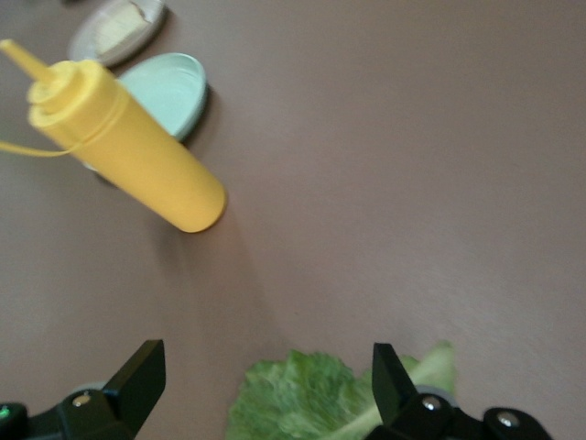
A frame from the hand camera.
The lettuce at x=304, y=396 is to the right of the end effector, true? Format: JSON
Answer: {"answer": true}
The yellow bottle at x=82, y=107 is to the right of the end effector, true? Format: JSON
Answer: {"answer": false}
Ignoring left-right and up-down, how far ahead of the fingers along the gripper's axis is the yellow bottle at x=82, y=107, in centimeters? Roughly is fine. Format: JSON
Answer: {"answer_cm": 8}
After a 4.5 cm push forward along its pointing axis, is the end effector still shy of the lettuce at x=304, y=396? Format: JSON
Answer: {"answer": true}
